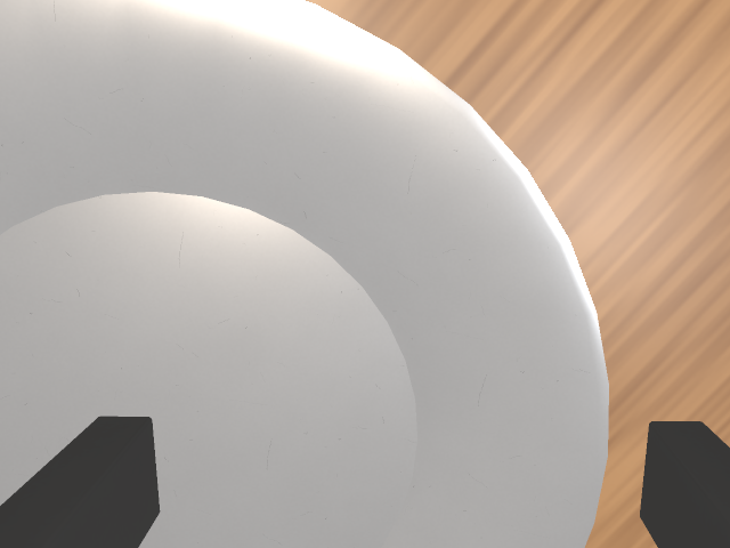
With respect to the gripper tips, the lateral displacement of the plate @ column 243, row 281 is 4.0cm to the left.
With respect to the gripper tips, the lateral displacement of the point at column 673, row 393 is 7.8cm to the right.
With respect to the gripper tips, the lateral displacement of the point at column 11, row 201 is 9.2cm to the left.
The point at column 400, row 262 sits 6.9cm from the gripper's fingertips.
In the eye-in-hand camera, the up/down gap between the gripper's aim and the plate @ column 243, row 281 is 1.5cm up.
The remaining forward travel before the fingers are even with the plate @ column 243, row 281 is 6.6cm.
